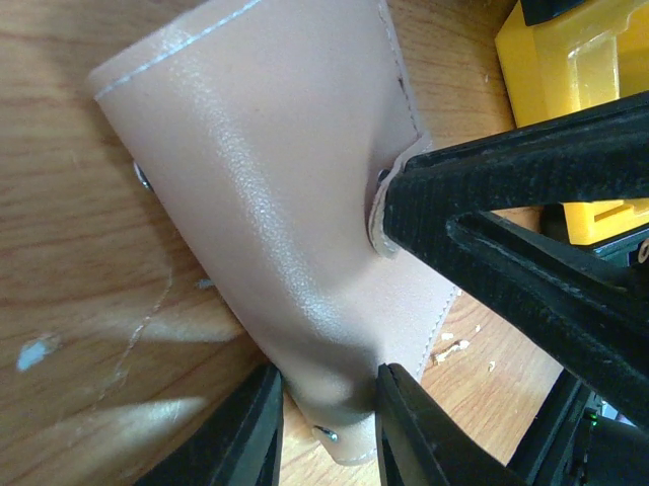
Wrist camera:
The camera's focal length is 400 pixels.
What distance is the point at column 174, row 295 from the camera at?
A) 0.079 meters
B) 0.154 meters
A

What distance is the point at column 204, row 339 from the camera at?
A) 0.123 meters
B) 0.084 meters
B

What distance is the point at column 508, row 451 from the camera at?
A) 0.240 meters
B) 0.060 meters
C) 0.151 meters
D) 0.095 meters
A

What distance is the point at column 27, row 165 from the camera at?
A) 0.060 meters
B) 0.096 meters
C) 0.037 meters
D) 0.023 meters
A

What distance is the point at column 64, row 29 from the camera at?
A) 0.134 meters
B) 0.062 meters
B

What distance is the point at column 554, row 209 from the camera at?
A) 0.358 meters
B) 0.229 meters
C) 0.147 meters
B

